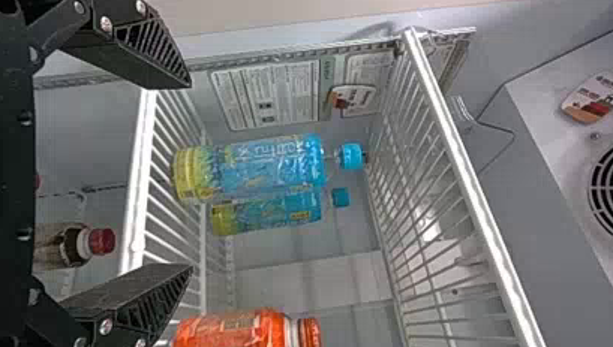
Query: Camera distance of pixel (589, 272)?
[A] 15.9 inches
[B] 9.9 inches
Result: [A]
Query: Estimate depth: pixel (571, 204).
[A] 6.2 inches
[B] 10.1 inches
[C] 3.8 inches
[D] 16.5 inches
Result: [D]
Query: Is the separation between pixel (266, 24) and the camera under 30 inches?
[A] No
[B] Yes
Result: [B]
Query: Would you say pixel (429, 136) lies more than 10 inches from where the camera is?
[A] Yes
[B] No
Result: [A]
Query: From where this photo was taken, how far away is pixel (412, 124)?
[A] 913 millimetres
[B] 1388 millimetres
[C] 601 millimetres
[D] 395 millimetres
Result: [D]
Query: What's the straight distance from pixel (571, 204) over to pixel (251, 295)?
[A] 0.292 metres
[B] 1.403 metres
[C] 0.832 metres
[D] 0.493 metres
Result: [D]
